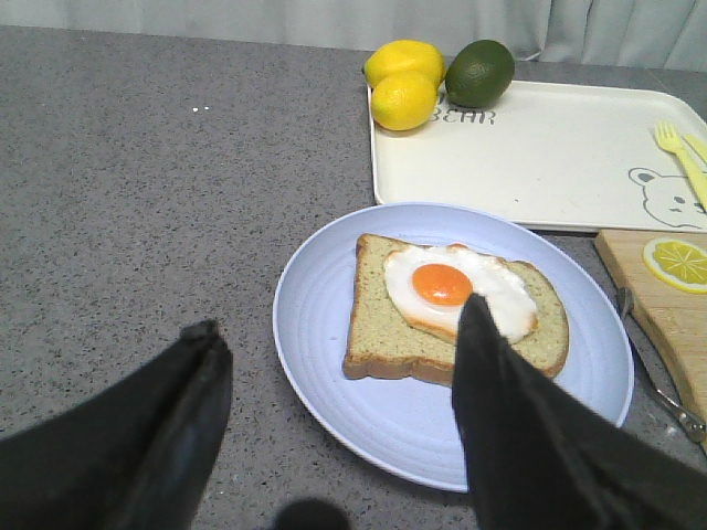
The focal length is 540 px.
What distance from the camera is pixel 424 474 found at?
27.9cm

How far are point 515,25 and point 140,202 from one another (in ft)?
1.730

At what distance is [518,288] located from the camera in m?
0.362

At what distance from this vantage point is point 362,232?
411mm

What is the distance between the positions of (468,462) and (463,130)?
1.651 ft

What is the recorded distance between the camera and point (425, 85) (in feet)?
1.778

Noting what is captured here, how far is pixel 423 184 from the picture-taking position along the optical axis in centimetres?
49.9

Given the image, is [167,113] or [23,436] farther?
[167,113]

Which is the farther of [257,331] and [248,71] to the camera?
[248,71]

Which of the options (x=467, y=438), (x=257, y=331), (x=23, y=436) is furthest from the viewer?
(x=257, y=331)

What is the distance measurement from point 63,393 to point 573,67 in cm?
69.6

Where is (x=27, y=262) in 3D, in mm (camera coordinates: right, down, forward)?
(-233, 16, 388)

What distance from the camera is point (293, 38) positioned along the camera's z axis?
2.314ft

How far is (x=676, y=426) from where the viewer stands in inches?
13.22

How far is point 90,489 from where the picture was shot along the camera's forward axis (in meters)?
0.064

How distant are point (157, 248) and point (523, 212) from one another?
30.8 centimetres

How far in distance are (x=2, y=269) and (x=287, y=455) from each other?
0.802 feet

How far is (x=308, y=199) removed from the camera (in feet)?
1.537

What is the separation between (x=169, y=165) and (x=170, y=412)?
437 millimetres

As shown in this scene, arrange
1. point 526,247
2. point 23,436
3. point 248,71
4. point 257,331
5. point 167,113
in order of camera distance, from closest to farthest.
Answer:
point 23,436
point 257,331
point 526,247
point 167,113
point 248,71

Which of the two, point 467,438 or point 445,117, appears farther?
point 445,117

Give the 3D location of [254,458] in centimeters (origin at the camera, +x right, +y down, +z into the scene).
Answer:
(-5.4, 11.9, 29.6)

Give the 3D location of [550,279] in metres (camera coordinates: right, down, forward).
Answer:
(0.142, 0.029, 0.392)
